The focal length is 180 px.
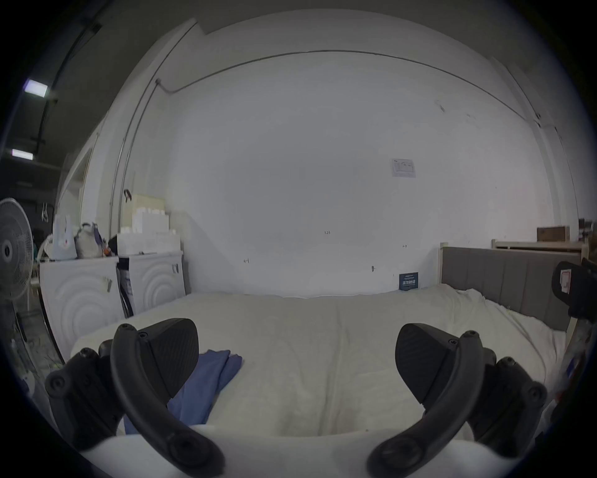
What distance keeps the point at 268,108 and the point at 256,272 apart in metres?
1.494

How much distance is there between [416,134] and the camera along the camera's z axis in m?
1.185

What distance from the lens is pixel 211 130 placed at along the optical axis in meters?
1.426

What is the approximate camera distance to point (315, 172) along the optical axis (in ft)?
4.247

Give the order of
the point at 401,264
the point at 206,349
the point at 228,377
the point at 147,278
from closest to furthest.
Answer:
the point at 228,377
the point at 206,349
the point at 147,278
the point at 401,264

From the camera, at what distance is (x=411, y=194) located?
119.8 centimetres

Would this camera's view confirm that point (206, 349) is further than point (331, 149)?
No

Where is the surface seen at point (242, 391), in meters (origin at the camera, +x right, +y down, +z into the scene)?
(-0.150, 0.407, 0.343)

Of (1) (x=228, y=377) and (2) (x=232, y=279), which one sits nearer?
(1) (x=228, y=377)

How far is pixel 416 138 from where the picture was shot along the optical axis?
1.185 meters

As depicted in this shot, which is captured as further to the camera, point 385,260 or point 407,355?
point 385,260

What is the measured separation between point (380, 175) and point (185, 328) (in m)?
1.461

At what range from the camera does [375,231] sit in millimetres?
1236

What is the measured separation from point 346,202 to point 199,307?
4.070 feet

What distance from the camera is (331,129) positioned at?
1.280m

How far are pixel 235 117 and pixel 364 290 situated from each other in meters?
1.948

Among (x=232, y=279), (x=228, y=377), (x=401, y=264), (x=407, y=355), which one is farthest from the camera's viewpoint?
(x=232, y=279)

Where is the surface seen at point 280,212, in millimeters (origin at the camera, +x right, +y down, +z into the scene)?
(-142, -210, 1327)

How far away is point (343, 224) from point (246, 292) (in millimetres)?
932

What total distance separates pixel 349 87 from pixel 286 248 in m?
1.672

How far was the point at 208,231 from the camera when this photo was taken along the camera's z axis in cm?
140.8

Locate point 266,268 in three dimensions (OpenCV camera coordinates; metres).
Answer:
(-0.252, 0.222, 1.333)

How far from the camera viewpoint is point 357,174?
1254 millimetres
